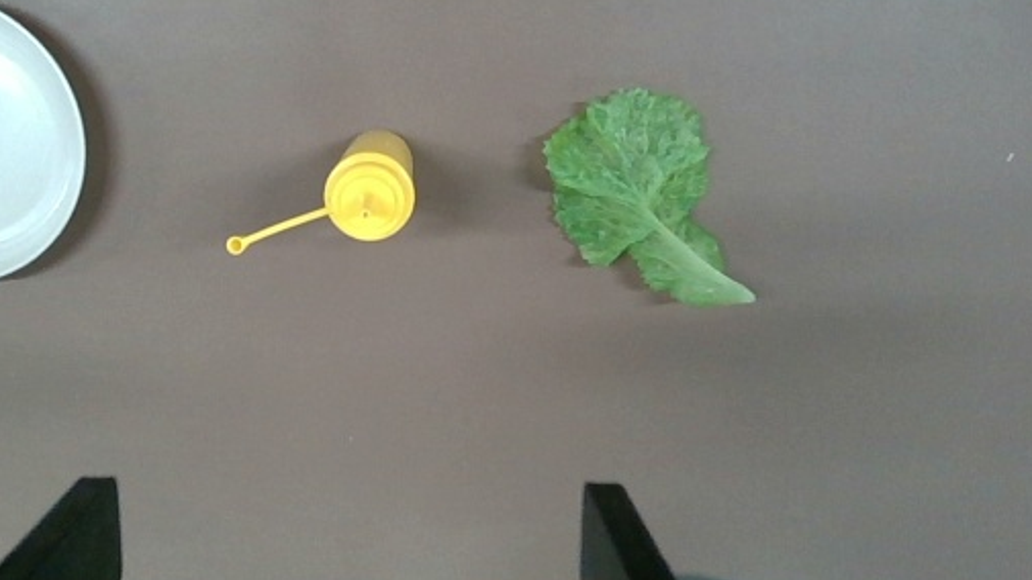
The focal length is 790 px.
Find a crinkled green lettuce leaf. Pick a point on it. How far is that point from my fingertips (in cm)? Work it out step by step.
Where the fingertips would meet: pixel (357, 501), depth ≈ 16.4 cm
Crinkled green lettuce leaf: pixel (636, 186), depth ≈ 53.5 cm
Forward = object depth − fingertip depth = 53.5 − 16.4 = 37.1 cm
Right of the fingertips ≈ 16.4 cm
Down from the fingertips ≈ -7.8 cm
Total distance = √(forward² + right² + down²) = √(37.1² + 16.4² + (-7.8)²) = 41.3 cm
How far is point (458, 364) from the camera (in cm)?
58.5
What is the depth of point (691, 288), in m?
0.538
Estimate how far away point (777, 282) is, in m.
0.570
